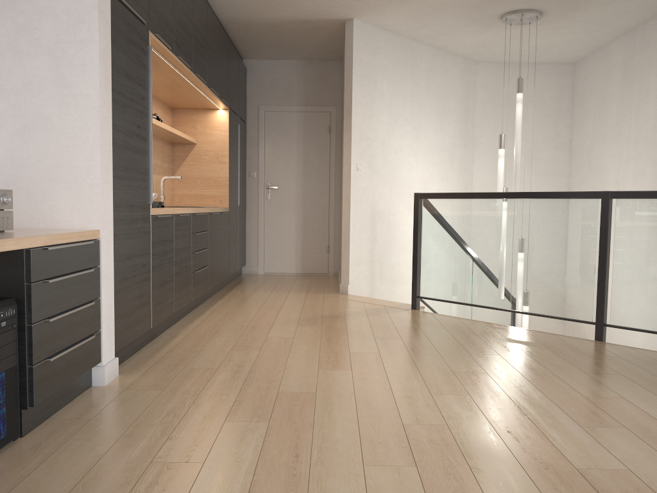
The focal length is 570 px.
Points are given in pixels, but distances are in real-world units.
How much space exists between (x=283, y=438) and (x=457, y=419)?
0.74 metres

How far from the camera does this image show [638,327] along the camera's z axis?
12.0 feet

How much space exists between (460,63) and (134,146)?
4868mm

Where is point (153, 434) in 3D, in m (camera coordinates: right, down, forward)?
(-0.67, 0.71, 2.16)

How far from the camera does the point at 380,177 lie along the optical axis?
234 inches

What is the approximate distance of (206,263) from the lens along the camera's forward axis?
16.3 ft

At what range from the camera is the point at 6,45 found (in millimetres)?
2631

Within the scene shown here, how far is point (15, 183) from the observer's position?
2.67 metres

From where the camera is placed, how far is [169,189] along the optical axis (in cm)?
587

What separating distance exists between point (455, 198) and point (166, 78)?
98.5 inches

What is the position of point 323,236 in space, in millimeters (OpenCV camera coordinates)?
(-61, -127, 7269)

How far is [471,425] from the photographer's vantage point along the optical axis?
2.29 m

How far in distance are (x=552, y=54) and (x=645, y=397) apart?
512cm

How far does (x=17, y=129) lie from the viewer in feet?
8.72

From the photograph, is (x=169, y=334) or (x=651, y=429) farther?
(x=169, y=334)

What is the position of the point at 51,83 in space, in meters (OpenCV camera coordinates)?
(-1.29, -0.76, 2.64)

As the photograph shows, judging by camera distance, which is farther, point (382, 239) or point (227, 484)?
point (382, 239)

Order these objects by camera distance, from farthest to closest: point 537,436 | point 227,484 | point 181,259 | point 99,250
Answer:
point 181,259 > point 99,250 > point 537,436 > point 227,484

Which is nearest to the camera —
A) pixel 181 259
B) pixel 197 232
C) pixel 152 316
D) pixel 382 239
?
pixel 152 316

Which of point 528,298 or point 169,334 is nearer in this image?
point 169,334

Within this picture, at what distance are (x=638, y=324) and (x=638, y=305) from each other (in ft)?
0.41

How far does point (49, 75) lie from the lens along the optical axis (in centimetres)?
264

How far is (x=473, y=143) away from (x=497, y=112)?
0.48m
